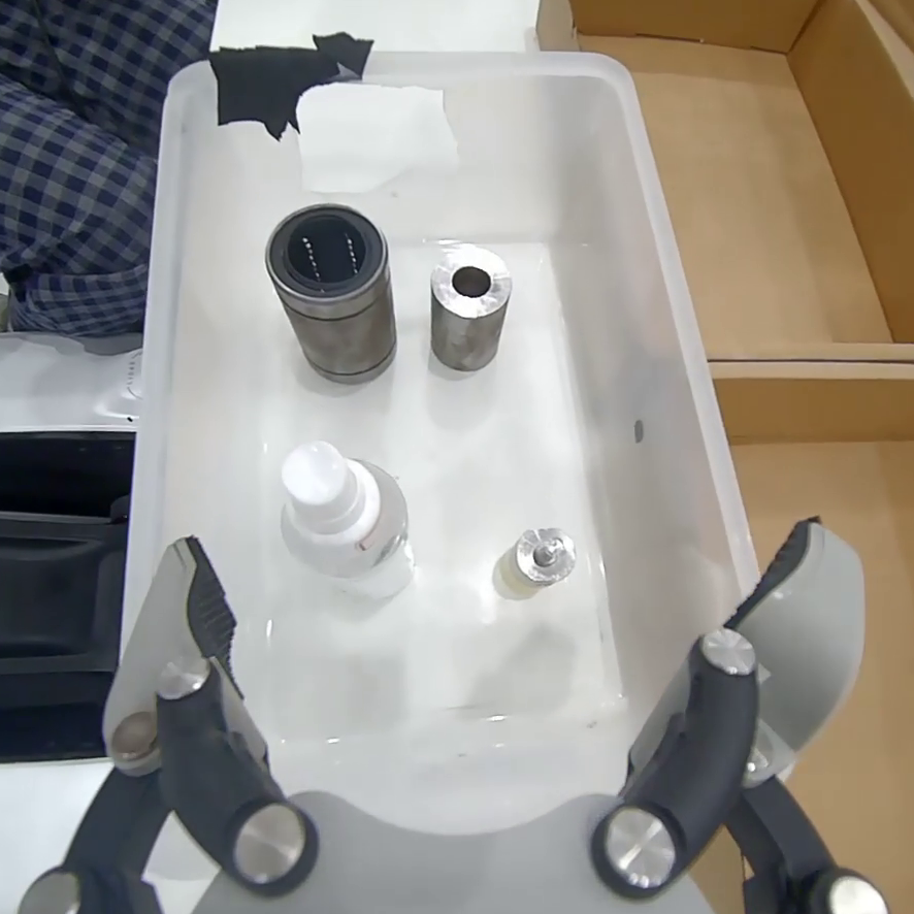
Is the wide cylinder at pixel <326, 259>'s width under 0.1 meters? Reply YES or NO.
=> YES
real length of the wide cylinder at pixel <326, 259>? Reply in plain English.
=> Measured along its longest side, the wide cylinder at pixel <326, 259> is about 0.080 meters.
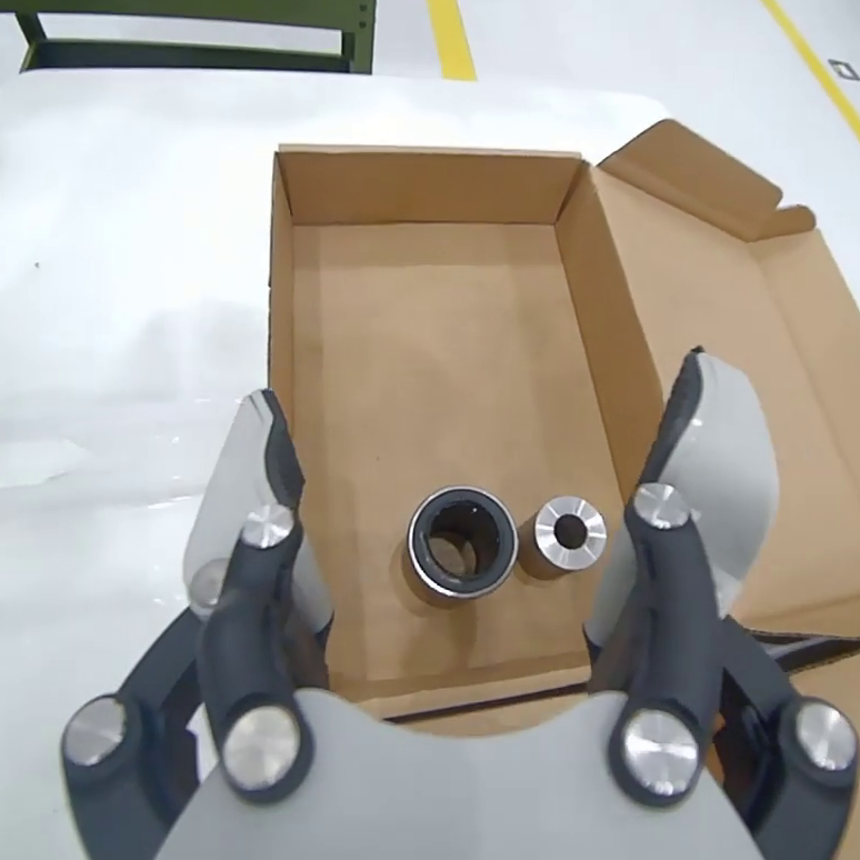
Is the grey cylindrical bearing at pixel <461, 521>'s width under 0.02 meters? Reply YES or NO.
=> NO
